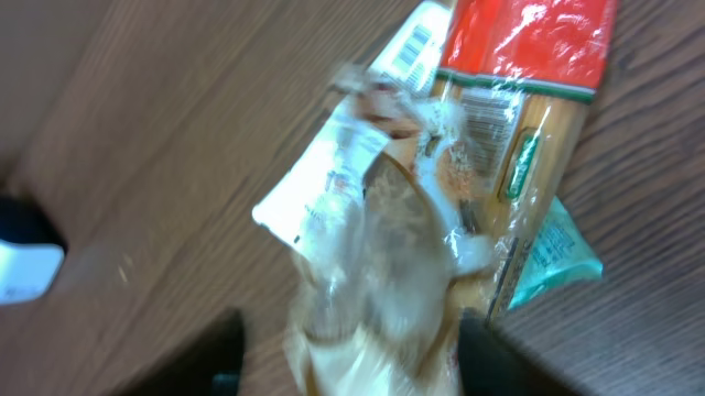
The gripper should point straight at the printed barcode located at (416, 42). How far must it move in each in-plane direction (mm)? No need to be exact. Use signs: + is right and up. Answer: (+37, +67)
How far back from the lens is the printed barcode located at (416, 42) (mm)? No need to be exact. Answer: 201
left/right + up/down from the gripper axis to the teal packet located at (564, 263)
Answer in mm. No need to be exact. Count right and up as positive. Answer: (+113, -39)
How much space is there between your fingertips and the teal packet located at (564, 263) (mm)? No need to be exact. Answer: 147
